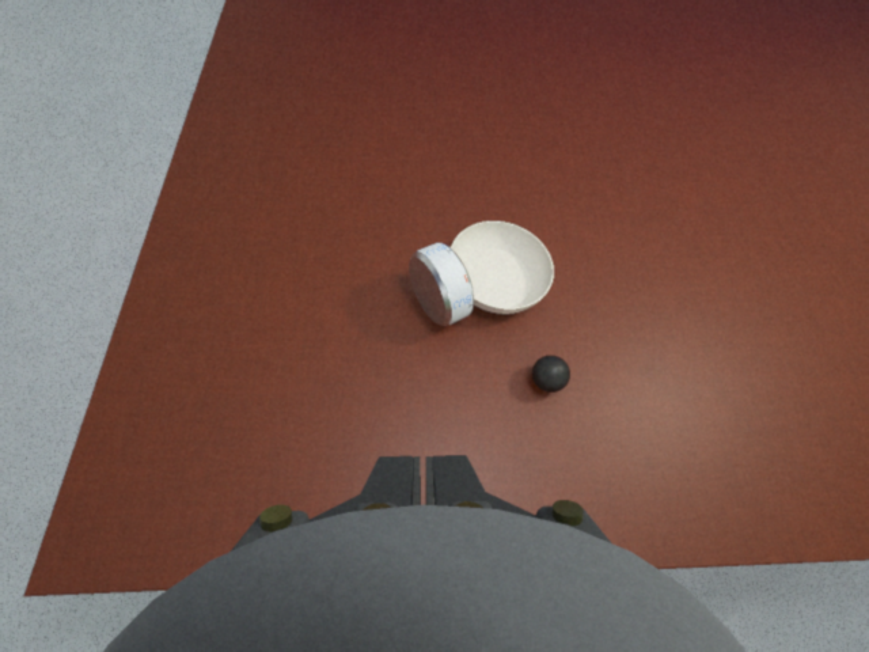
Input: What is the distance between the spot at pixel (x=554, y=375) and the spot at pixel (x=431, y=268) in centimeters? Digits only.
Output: 16.5
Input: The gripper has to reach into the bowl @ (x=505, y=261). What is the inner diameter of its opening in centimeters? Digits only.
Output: 11.9
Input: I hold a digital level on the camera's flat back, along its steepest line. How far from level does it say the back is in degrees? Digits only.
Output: 28
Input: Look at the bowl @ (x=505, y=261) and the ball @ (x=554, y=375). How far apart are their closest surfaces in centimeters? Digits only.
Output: 5.6
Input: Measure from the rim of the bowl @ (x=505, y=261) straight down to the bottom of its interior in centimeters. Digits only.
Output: 3.0
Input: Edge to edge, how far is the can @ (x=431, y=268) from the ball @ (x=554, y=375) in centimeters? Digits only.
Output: 8.7
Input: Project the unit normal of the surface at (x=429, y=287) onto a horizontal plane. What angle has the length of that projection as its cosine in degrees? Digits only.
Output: 0
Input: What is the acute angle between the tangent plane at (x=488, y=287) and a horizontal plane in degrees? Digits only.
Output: 0
